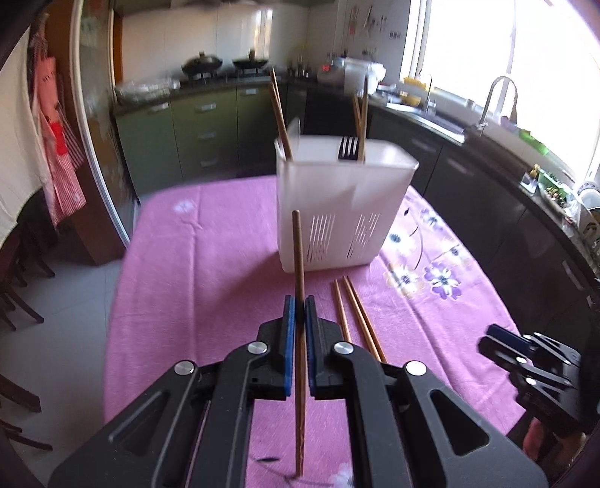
Q: How far off is the spot at pixel (191, 61) from whoever took this picture?
A: around 115.1cm
Q: in the picture how much farther away the spot at pixel (315, 104) is than the spot at pixel (238, 257)
A: around 98.6cm
Q: Say which is nearer to the lens: the spot at pixel (171, 211) or the spot at pixel (413, 292).
A: the spot at pixel (413, 292)
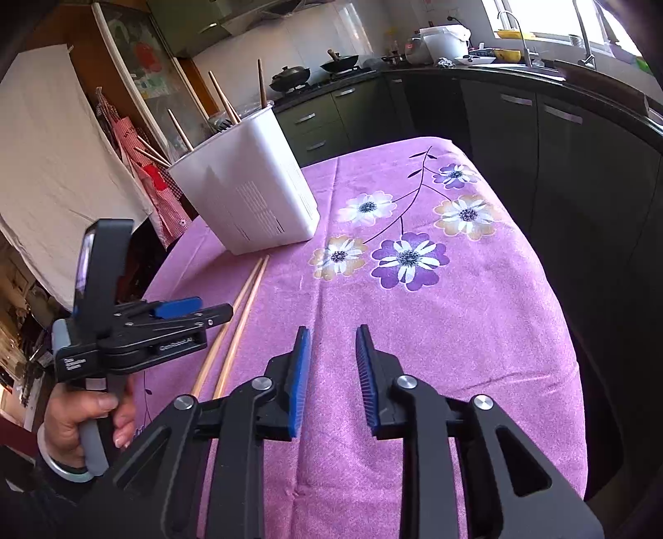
Q: How far off is the spot at pixel (234, 103) from whoever took this picture?
A: around 172.8cm
Q: in the picture how much farther away the spot at pixel (395, 134) is than the spot at pixel (264, 183)
A: around 139.6cm
Q: Say which is nearer to the lens: the spot at pixel (245, 351) or the spot at pixel (335, 185).
A: the spot at pixel (245, 351)
